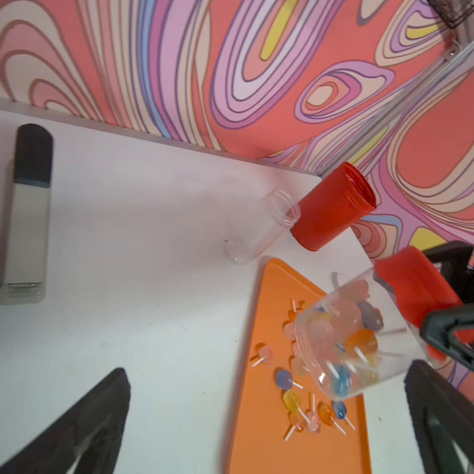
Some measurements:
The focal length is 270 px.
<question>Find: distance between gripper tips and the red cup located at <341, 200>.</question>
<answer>17.0 inches.</answer>
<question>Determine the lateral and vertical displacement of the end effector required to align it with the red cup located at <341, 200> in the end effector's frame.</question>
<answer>6.1 inches right, then 3.2 inches down.</answer>
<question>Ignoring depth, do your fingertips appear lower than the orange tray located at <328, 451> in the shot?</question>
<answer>No.</answer>
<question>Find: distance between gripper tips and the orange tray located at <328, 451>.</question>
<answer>13.1 inches.</answer>
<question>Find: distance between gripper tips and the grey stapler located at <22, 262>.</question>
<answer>8.6 inches.</answer>
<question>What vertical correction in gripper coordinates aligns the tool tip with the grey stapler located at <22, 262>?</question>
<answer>1.0 inches down.</answer>
